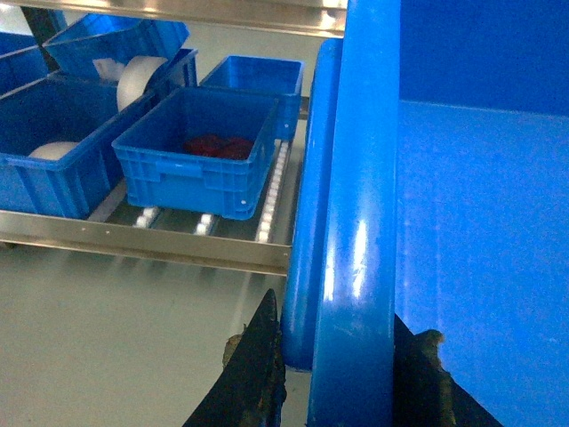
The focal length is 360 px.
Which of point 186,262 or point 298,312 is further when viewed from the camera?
point 186,262

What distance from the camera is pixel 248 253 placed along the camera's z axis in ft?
2.66

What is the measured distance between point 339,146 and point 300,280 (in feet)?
0.11

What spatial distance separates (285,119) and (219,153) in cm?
25.2

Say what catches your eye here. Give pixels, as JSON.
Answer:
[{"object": "smaller blue crate", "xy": [195, 152]}]

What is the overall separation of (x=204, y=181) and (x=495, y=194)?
2.101 ft

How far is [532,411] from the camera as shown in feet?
0.67

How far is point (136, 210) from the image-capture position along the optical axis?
2.966 feet

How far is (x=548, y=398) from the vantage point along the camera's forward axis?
20.9cm

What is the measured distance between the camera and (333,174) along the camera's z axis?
0.08 metres

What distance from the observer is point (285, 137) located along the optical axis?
3.884 feet

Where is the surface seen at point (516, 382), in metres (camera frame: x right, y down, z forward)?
(0.135, 0.097, 0.214)

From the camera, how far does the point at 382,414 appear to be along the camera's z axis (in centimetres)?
6.6

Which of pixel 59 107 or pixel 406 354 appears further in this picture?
pixel 59 107

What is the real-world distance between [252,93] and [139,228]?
0.54 m

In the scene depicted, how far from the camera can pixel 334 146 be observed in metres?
0.09

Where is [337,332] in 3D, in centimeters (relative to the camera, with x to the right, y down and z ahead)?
(0.9, 2.2, 7.1)

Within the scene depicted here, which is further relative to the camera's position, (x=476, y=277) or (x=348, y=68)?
(x=476, y=277)
